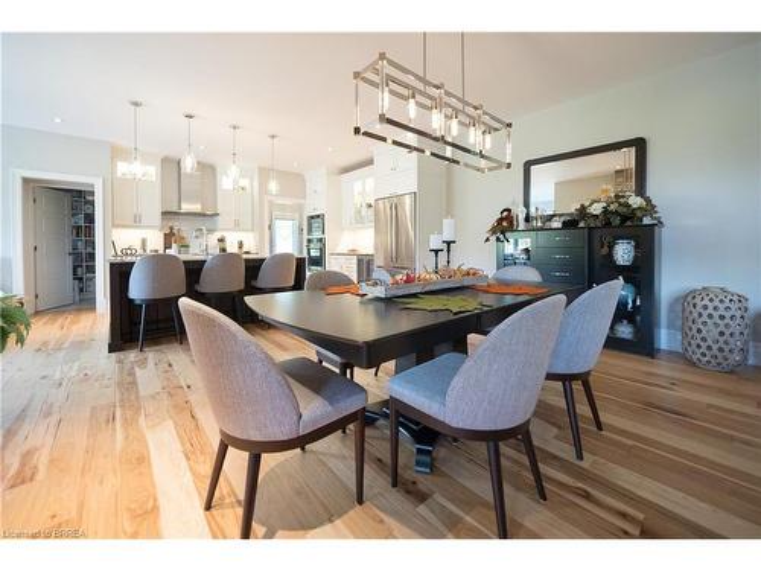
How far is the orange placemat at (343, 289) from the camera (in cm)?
196.4
